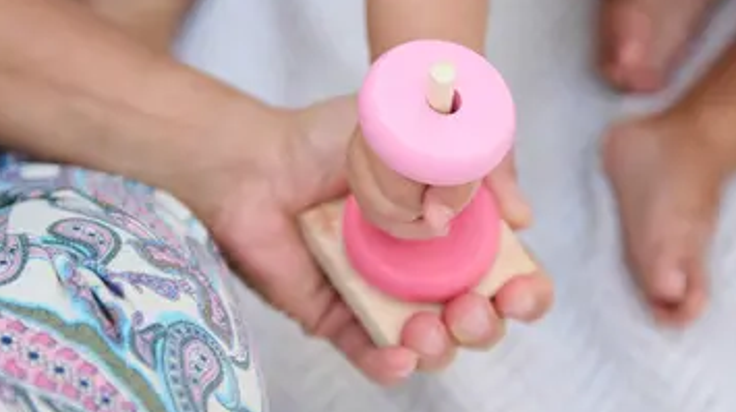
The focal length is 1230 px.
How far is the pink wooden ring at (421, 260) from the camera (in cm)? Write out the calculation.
Edge pixels: (343, 244), (499, 244)
True size ~ 6.6 cm
Size in the image = 499 - 343 = 156 px
Distance = focal length * true size / size in the image = 1230 * 6.6 / 156 = 52.0 cm
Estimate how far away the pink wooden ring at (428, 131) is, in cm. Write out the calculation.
Edge pixels: (358, 113), (514, 113)
True size ~ 5.4 cm
Size in the image = 514 - 358 = 156 px
Distance = focal length * true size / size in the image = 1230 * 5.4 / 156 = 42.6 cm
